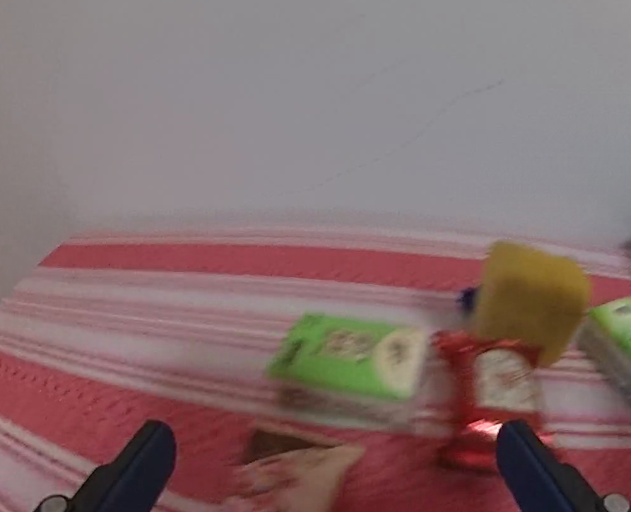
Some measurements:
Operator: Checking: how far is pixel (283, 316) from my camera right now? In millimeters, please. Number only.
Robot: 244
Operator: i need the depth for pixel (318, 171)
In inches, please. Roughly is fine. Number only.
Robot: 13
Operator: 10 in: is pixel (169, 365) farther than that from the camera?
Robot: no
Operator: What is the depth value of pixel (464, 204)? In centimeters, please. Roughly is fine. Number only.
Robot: 32
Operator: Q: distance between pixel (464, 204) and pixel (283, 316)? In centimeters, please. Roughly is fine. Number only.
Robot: 19
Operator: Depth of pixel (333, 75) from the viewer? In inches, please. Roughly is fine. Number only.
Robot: 11
